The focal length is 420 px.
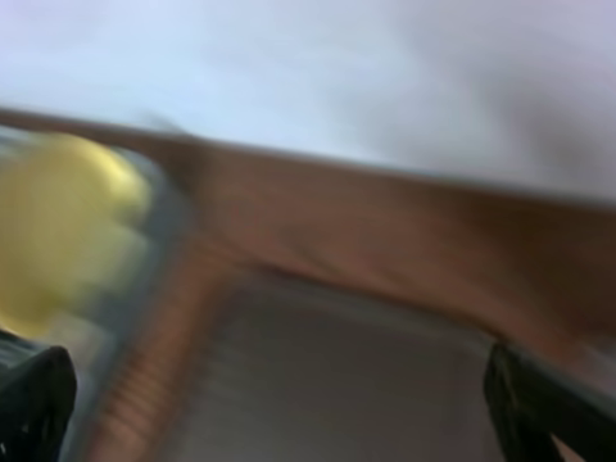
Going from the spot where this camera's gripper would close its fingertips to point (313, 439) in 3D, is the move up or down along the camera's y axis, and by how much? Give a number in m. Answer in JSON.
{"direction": "down", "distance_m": 0.150}

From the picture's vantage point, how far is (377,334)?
40.1 cm

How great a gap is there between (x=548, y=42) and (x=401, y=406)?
0.987ft

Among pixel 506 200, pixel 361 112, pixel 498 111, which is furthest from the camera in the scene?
pixel 506 200

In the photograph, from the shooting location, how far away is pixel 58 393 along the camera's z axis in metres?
0.09

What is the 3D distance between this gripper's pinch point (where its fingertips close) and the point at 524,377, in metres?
0.05

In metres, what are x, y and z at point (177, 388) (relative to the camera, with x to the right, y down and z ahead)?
(-0.129, 0.155, 0.400)

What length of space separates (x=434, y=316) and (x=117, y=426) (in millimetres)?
324

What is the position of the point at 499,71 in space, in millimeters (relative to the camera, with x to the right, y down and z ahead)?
(140, -117, 316)

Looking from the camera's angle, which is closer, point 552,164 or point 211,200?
point 552,164

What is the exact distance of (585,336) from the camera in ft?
1.24

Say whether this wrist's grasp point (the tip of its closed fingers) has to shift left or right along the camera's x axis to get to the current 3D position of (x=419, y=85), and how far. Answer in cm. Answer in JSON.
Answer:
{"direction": "right", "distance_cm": 9.9}

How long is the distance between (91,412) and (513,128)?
47.5 cm

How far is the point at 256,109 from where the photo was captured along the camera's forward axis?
1.420 ft

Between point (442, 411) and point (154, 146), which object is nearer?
point (442, 411)

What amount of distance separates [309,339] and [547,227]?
25.3 centimetres

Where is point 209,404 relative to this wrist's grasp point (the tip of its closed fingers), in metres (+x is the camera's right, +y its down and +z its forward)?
(-0.086, 0.132, 0.297)

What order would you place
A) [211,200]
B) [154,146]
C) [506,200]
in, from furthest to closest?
[154,146] → [211,200] → [506,200]

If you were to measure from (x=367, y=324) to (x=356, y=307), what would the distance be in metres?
0.02

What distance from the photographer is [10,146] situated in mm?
479

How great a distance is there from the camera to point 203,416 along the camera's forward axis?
38.7 centimetres

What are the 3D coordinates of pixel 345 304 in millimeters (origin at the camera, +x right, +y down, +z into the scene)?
(36, 73, 415)

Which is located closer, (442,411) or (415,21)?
(415,21)

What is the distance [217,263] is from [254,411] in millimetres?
155

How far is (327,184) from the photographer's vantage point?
47.4 cm

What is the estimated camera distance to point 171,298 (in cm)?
44.0

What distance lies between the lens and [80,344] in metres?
0.37
